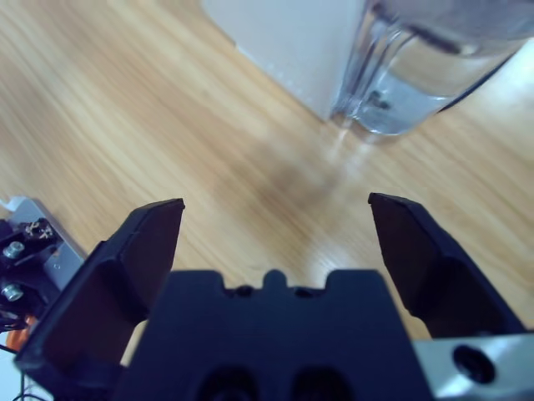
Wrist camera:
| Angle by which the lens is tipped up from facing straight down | 9 degrees |
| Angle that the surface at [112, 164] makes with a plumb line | 90 degrees |
